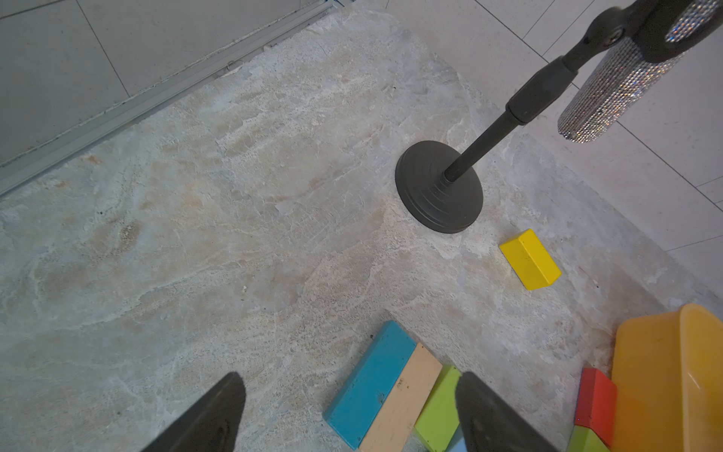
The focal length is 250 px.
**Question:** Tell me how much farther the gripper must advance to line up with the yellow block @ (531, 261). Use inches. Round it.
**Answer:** about 7 in

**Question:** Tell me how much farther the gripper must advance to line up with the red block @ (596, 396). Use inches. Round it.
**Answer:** about 4 in

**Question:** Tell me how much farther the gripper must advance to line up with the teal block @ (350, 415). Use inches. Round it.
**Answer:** about 2 in

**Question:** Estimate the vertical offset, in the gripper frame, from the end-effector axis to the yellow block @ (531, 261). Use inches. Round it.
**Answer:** 2 in down

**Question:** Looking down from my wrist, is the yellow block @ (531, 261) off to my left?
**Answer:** nope

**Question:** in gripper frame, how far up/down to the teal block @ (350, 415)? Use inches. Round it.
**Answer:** 4 in down

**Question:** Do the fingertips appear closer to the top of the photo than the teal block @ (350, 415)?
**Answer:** yep

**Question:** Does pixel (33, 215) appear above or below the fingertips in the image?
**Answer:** above

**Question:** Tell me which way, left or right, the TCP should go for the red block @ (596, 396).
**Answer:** right

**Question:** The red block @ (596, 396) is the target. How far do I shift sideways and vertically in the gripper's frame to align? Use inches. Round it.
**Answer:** 10 in right, then 6 in down

